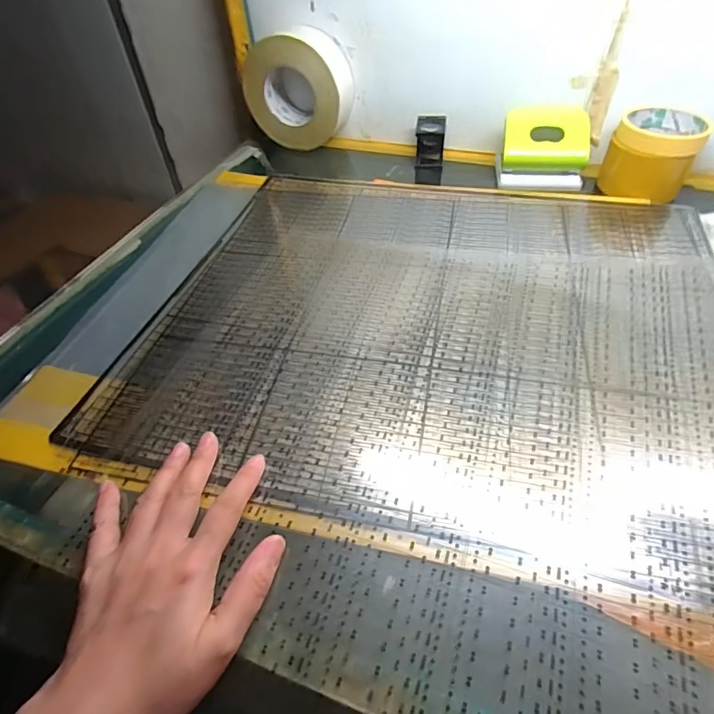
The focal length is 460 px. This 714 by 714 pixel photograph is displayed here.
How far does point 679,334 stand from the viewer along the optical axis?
0.351 meters

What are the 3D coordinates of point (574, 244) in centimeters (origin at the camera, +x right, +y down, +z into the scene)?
(23.0, -11.9, 48.4)

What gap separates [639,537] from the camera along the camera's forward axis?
0.271 m

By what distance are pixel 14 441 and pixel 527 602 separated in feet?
1.207

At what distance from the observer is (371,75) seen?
0.642 metres

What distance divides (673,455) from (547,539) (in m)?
0.104

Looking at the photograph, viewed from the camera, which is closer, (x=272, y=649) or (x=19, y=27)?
(x=272, y=649)

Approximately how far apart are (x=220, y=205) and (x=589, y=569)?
554 millimetres

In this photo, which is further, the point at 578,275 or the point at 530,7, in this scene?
the point at 530,7

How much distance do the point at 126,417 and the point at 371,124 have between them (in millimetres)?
548

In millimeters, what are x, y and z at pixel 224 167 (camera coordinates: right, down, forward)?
(-195, -280, 677)

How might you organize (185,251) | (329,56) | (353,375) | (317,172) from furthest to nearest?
(317,172) > (329,56) > (185,251) > (353,375)

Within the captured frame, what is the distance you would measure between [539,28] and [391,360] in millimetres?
479

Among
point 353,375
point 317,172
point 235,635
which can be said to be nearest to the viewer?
point 235,635

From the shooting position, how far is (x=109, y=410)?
1.188 feet

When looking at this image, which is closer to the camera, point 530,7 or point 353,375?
point 353,375

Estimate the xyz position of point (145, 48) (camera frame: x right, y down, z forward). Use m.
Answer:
(-0.363, -0.529, 0.786)

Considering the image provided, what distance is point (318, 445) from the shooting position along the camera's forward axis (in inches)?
12.91

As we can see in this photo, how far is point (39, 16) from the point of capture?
3.875 feet

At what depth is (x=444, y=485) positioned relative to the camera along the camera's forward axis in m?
0.301

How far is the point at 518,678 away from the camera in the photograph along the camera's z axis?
0.230m

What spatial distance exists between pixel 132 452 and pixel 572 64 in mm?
633

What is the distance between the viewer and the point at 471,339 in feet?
1.283
